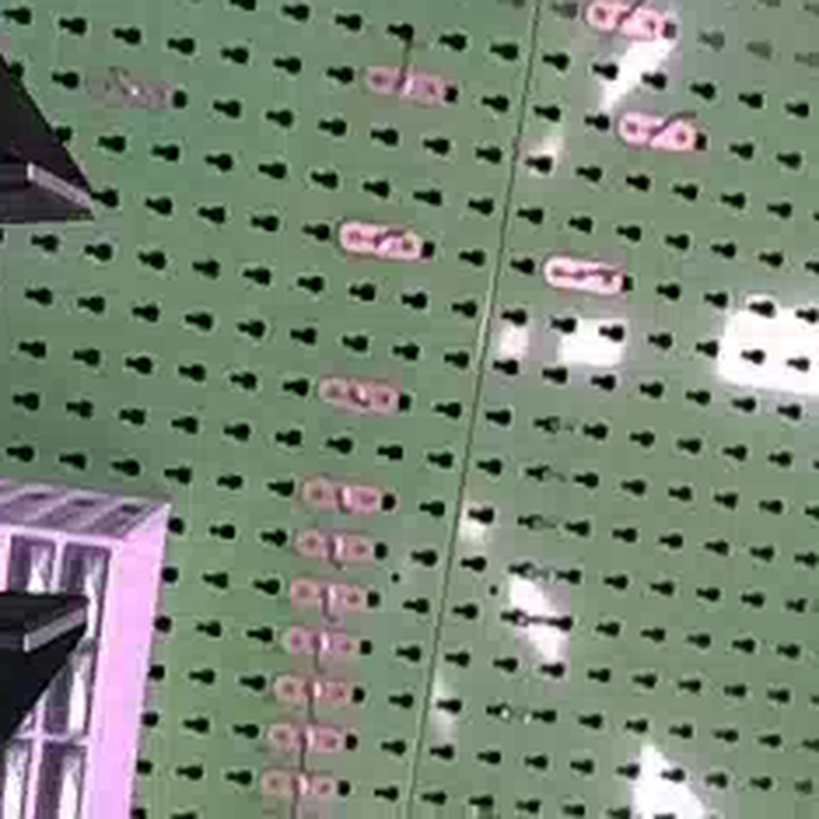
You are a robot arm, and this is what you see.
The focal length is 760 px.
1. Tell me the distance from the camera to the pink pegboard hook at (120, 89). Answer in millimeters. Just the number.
691
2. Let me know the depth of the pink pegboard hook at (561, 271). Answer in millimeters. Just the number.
737
